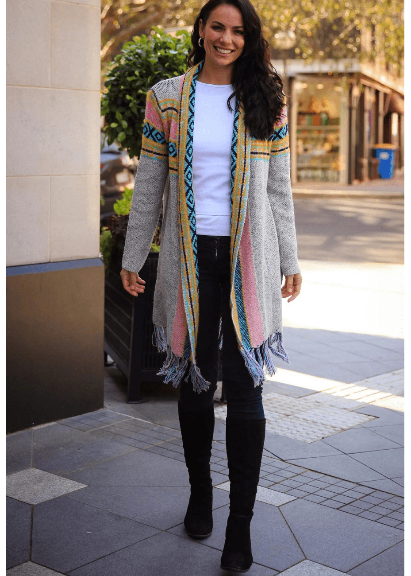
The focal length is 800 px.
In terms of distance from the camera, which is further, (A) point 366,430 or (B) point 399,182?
(B) point 399,182

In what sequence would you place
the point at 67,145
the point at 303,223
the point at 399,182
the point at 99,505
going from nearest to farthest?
the point at 99,505
the point at 67,145
the point at 303,223
the point at 399,182

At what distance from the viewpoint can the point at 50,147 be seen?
4.36 meters

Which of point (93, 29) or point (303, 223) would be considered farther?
point (303, 223)

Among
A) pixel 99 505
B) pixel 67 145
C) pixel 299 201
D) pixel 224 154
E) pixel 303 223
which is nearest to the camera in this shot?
pixel 224 154

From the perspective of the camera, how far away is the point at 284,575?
279 centimetres

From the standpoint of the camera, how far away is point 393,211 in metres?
20.0

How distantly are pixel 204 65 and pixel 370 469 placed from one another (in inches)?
81.9

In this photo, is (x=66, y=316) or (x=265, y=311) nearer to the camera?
(x=265, y=311)

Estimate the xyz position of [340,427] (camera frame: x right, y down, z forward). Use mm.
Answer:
(765, 786, 4500)

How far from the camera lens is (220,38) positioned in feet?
9.27

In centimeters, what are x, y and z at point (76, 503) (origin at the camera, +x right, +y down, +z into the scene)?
(-55, 91, 339)

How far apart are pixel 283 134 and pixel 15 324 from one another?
200 cm

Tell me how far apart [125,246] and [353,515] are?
146cm

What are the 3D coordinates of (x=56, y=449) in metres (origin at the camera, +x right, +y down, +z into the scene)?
(-0.76, 0.82, 4.05)

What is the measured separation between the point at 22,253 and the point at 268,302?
1823mm

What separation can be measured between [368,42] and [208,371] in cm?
3072

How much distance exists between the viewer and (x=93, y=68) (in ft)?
14.7

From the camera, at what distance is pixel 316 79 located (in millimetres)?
32750

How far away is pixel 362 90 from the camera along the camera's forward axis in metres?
35.2

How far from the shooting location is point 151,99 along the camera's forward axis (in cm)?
296

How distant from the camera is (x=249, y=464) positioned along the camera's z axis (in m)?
2.92

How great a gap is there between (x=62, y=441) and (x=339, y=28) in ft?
92.5
